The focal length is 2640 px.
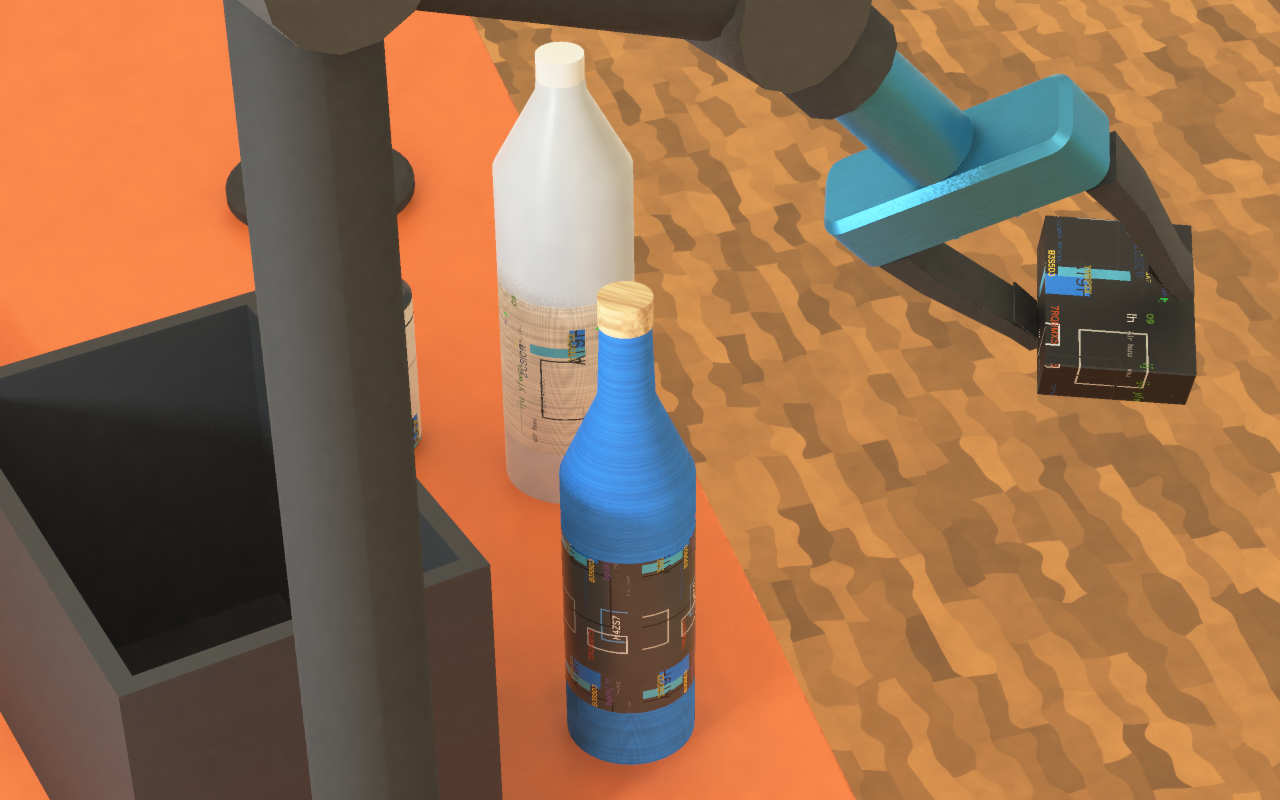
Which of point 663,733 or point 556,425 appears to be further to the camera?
point 556,425

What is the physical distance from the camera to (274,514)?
5.336 ft

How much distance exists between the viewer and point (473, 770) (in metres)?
1.416

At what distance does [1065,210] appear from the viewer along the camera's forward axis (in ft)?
12.712

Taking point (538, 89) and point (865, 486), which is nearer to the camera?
point (538, 89)

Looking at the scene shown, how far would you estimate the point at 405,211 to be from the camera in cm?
205.5

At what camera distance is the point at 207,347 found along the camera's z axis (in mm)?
1547

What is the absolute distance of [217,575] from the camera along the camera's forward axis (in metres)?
1.638

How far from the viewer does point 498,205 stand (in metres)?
1.645

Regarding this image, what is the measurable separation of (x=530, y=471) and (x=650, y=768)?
0.274 m

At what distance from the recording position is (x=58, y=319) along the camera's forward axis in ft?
6.347

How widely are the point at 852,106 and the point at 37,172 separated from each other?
111.9 cm

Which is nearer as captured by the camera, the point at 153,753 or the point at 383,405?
the point at 383,405

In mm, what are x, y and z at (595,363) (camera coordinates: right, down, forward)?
(-28, -23, 1687)

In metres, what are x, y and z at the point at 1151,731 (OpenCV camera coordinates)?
(0.572, 0.371, 2.954)

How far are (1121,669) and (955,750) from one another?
0.802 feet

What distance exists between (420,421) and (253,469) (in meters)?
0.208
